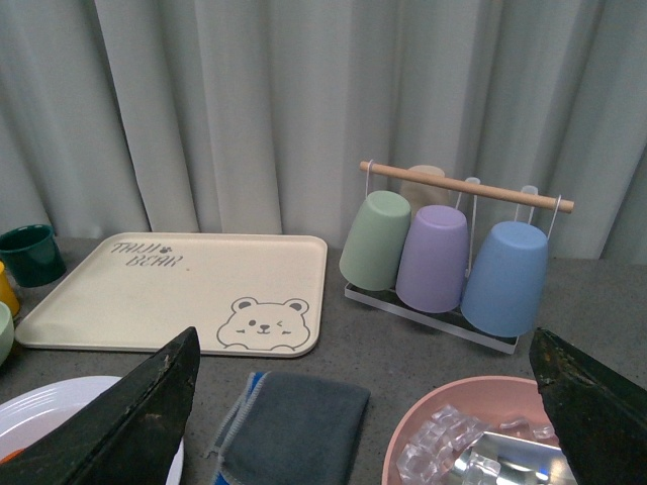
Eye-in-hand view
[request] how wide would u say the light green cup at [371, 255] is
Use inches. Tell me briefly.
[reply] It measures about 2.6 in.
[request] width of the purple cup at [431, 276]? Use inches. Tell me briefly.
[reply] I'd put it at 2.8 in.
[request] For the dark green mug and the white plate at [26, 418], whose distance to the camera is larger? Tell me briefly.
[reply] It would be the dark green mug.
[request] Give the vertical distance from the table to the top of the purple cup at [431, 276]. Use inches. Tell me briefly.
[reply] Its top is 6.4 in up.
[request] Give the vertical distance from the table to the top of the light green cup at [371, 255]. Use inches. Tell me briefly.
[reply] Its top is 6.4 in up.
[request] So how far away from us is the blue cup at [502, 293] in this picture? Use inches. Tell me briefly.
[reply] It's 16.1 in away.
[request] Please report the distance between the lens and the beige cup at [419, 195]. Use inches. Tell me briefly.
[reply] Roughly 21.1 in.
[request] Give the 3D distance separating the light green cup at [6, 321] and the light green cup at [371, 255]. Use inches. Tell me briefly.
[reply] approx 17.0 in
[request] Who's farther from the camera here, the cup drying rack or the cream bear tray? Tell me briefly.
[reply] The cream bear tray lies farther out.
